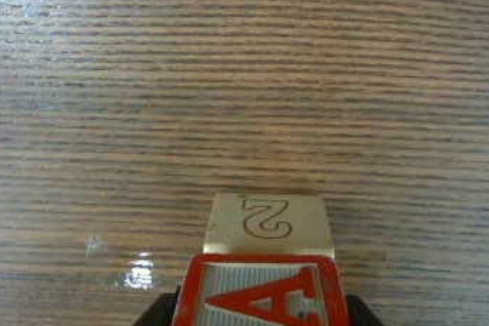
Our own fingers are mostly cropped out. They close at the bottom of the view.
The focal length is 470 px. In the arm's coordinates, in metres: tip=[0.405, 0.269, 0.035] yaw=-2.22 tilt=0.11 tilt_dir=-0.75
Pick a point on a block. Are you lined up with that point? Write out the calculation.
Block: pixel (262, 222)
Where the gripper would land: (261, 220)
Gap right in the image ≈ 0.001 m
Gap up in the image ≈ 0.011 m
Image right, in the arm's axes = (cos(yaw), sin(yaw)) = (cos(-2.22), sin(-2.22)) = (-0.605, -0.797)
Image up, in the arm's axes = (-sin(yaw), cos(yaw)) = (0.797, -0.605)
Move = gap right × image right + gap up × image up = 0.001 × (-0.605, -0.797) + 0.011 × (0.797, -0.605) = (0.008, -0.007) m
Goal = tip + move = (0.405, 0.269) + (0.008, -0.007) = (0.413, 0.262) m
Distance to move = √(0.008² + (-0.007)²) = 0.011 m
Lined up (within 0.02 m)? 0.011 < 0.02, so yes
